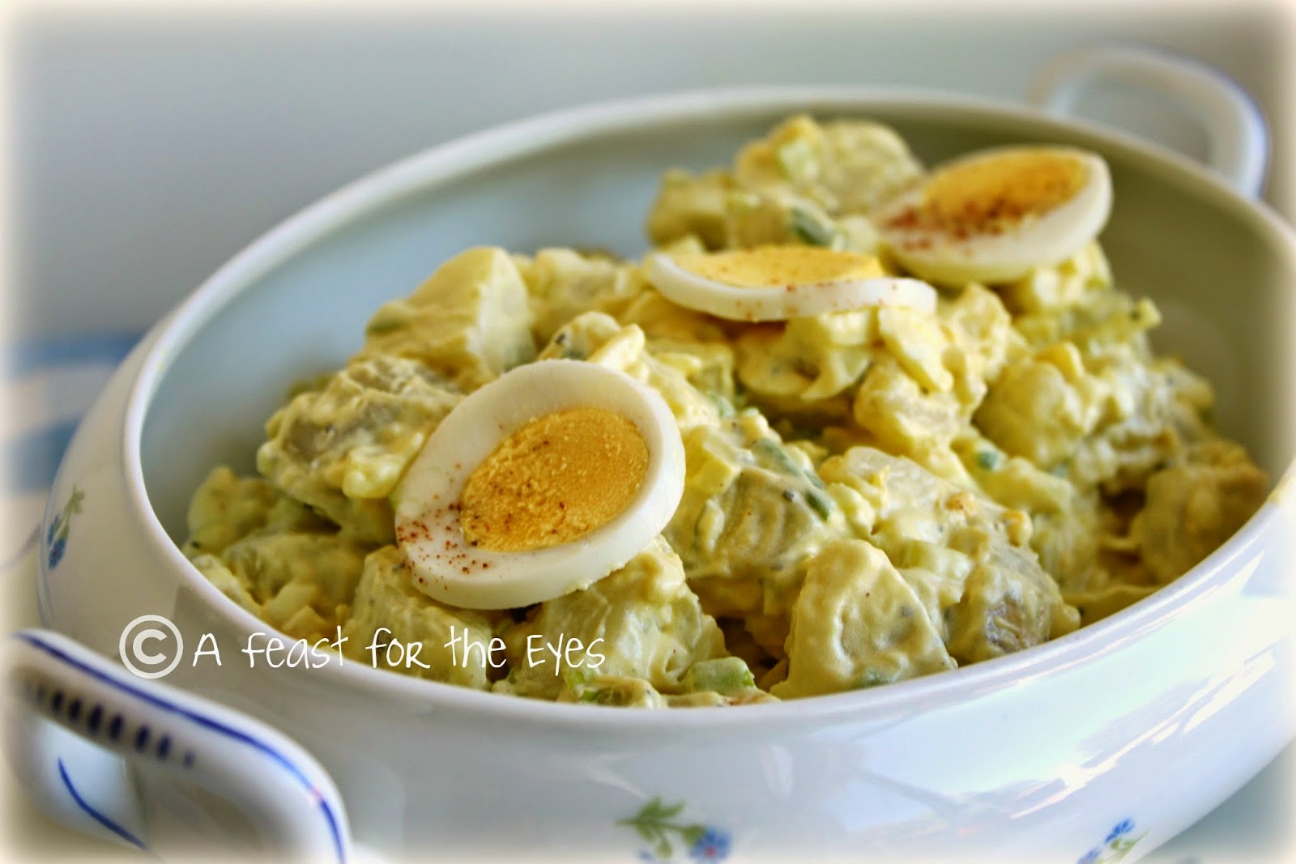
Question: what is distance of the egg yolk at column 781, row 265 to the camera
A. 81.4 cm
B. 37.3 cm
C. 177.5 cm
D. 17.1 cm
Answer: B. 37.3 cm

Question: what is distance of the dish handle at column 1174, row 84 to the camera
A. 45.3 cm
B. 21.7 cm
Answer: A. 45.3 cm

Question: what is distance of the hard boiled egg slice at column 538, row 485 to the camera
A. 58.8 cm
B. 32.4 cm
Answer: B. 32.4 cm

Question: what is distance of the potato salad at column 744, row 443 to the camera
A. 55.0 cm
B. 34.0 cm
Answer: B. 34.0 cm

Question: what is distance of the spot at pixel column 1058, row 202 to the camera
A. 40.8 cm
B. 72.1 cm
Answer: A. 40.8 cm

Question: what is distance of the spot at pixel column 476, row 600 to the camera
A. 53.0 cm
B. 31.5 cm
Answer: B. 31.5 cm

